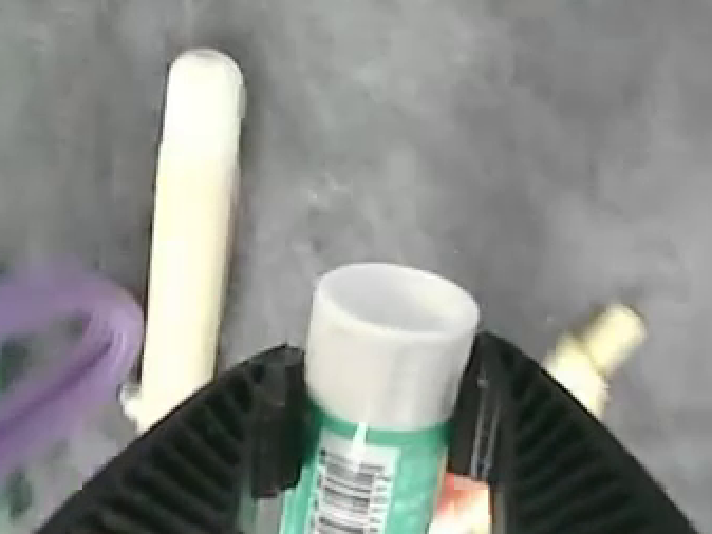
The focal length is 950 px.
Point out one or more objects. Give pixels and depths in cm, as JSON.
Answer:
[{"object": "green glue stick", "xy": [375, 442], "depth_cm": 11.5}, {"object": "cream pen", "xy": [193, 210], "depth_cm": 15.2}]

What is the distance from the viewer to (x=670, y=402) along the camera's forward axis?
0.170m

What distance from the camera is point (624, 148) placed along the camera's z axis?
0.149 metres

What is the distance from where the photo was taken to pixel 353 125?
15.1cm

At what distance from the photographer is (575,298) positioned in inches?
6.38

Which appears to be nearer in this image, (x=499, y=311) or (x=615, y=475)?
(x=615, y=475)

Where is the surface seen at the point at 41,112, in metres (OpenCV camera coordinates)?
(-0.050, -0.025, 0.155)

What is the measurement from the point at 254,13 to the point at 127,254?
0.048 meters

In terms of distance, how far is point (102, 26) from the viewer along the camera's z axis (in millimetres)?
148

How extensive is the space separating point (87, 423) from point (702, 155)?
11.9 centimetres

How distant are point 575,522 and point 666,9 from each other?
3.18 inches

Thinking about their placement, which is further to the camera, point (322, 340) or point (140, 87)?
point (140, 87)

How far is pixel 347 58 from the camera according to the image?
0.480 feet

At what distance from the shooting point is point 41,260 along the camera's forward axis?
0.168 metres

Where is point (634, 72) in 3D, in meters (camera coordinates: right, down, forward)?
(0.043, -0.030, 0.143)

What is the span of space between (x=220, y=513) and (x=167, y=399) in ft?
0.234

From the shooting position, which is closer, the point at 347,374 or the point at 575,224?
the point at 347,374

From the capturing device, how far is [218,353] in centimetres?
17.4
